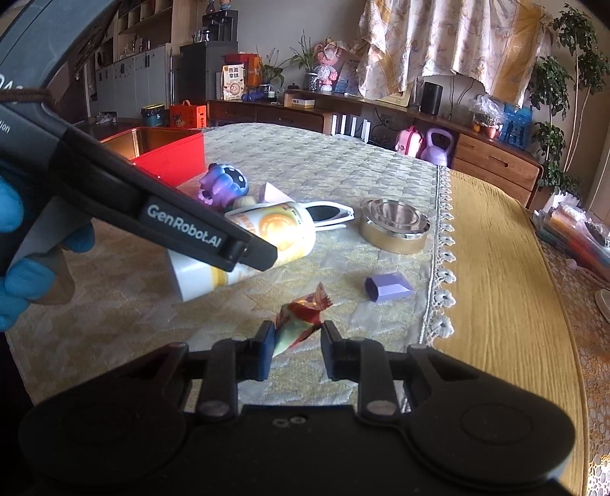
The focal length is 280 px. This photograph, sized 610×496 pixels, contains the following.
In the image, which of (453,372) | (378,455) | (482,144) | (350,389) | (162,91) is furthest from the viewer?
(162,91)

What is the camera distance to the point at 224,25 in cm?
189.6

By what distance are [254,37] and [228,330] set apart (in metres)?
2.658

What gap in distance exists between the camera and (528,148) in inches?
47.65

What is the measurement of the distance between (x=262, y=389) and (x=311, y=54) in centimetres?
219.8

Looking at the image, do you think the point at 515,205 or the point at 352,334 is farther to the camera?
the point at 515,205

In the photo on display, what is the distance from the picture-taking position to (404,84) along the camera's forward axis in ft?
4.687

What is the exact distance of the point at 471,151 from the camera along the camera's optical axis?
1.243 metres

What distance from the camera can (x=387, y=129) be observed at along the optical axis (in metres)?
1.760

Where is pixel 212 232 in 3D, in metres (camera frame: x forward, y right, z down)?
(0.103, -0.033, -0.011)

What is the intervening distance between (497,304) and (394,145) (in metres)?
1.762

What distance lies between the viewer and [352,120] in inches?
67.84

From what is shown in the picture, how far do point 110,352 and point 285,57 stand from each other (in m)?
2.412

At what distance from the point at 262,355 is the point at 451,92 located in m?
1.969

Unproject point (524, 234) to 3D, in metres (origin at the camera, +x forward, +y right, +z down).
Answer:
(0.344, 0.358, -0.042)

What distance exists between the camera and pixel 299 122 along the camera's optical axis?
1771mm

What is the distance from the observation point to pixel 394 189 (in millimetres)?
399

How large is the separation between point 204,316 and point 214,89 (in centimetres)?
253.3

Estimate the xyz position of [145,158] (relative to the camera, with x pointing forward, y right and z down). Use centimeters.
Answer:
(28.9, -18.4, -12.2)

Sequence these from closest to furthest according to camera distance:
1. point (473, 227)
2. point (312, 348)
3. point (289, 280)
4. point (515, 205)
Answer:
point (312, 348), point (289, 280), point (473, 227), point (515, 205)

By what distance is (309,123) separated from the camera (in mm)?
1737

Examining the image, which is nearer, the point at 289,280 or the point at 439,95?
the point at 289,280
